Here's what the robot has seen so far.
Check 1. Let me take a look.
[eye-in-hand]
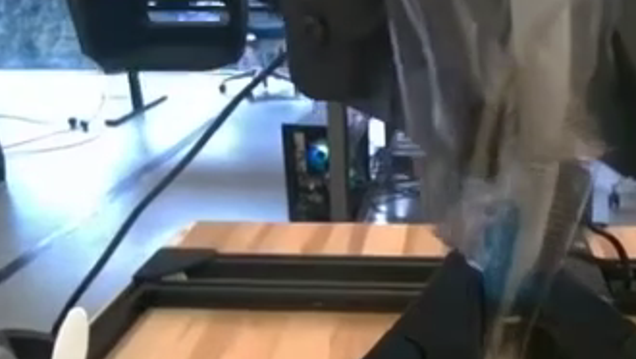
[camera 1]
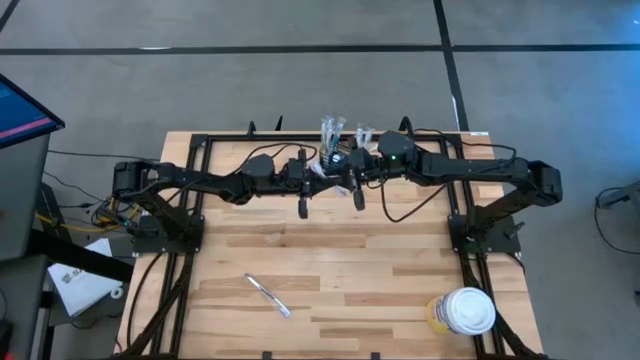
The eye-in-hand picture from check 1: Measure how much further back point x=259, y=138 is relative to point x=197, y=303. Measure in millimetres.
3411 mm
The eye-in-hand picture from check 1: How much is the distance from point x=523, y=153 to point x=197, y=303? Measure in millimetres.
567 mm
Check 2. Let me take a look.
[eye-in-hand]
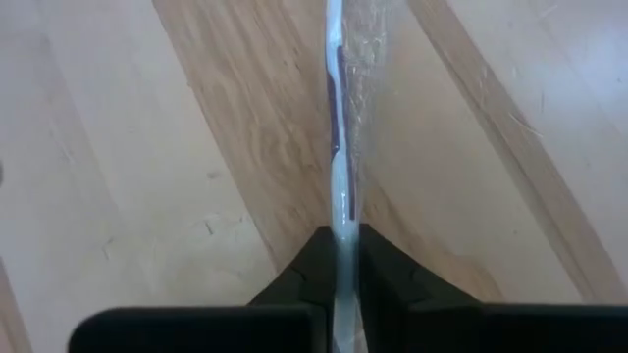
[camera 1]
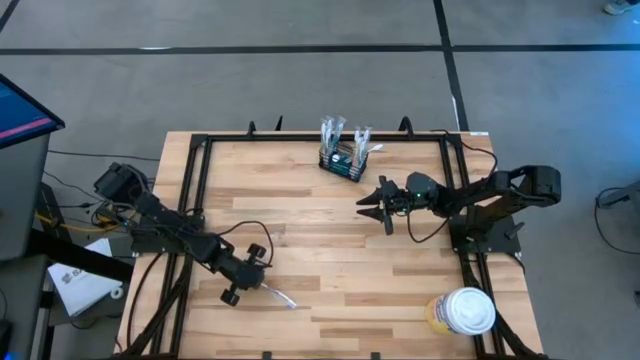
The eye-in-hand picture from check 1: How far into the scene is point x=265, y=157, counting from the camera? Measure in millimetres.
3663 mm
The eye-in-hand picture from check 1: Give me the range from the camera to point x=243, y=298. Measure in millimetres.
604 mm
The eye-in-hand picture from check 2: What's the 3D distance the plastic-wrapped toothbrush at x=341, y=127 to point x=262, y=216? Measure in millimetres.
39 mm
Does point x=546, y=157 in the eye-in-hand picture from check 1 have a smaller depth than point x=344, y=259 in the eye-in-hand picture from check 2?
Yes
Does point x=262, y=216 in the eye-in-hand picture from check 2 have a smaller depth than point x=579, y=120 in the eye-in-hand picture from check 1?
No
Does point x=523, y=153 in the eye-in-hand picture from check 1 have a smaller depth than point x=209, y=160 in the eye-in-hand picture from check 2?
Yes
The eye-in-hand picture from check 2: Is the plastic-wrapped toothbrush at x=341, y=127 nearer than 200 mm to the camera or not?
Yes
